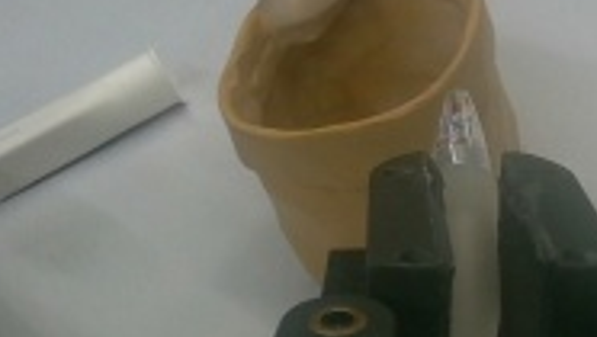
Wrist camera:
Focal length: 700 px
Estimate the distance between the camera and the surface at (x=325, y=101). Answer in cm. Leave out the unit.

22.3

Which is nearer in depth, the surface at (x=36, y=213) or the surface at (x=316, y=174)?

surface at (x=316, y=174)

In this photo, does the surface at (x=97, y=325) lie less than 10 centimetres from the point the shot was taken from? (Y/N)

N

The surface at (x=531, y=123) is how far from the camera? Answer in cm. Leave out the unit.

24.0

